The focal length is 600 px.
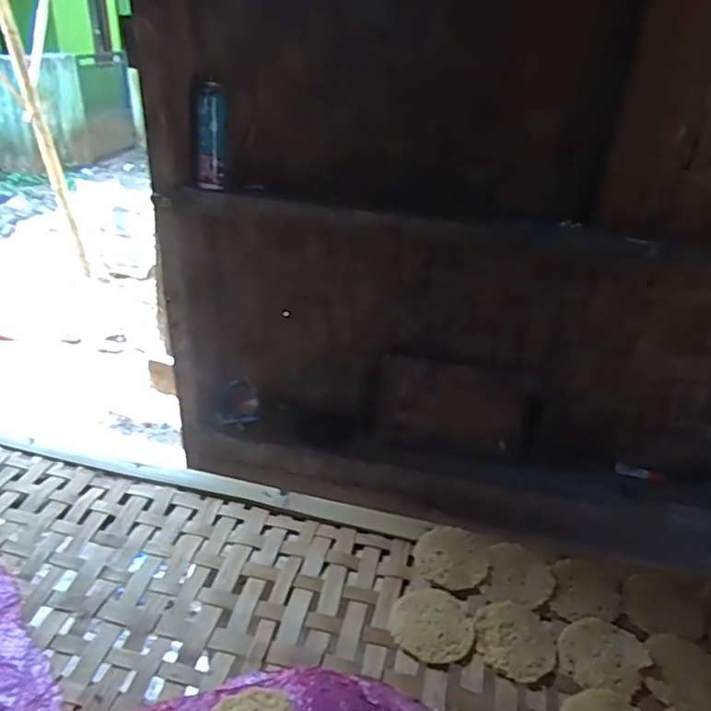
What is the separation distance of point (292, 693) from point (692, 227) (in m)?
0.734

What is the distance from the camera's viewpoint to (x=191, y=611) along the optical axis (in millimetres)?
591

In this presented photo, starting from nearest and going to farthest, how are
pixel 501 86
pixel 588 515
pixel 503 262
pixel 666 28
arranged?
1. pixel 666 28
2. pixel 501 86
3. pixel 503 262
4. pixel 588 515

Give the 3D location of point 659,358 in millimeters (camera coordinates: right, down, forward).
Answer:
(449, 5, 881)

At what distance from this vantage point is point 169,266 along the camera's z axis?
93.9 cm

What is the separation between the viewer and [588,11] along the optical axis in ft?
2.289

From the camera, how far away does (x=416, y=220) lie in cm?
82.1

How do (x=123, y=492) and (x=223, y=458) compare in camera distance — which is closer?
(x=123, y=492)

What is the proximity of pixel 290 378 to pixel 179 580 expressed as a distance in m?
0.460

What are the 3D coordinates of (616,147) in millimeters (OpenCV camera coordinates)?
(324, -258, 742)

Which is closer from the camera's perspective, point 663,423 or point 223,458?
point 663,423

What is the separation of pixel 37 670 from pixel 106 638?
0.059 m

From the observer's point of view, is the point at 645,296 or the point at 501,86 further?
the point at 645,296

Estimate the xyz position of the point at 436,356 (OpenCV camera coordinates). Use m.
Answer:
(0.130, 0.002, 0.962)

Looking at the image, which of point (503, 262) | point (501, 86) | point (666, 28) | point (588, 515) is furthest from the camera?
point (588, 515)

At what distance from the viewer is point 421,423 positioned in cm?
97.1

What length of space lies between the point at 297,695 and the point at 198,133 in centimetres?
67.9

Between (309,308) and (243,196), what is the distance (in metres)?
0.221

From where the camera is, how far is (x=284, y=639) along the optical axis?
57.1cm

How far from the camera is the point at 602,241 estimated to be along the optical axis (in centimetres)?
78.5

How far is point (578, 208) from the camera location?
78.7cm

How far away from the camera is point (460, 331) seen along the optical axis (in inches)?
36.76

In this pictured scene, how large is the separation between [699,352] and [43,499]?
89.1 centimetres
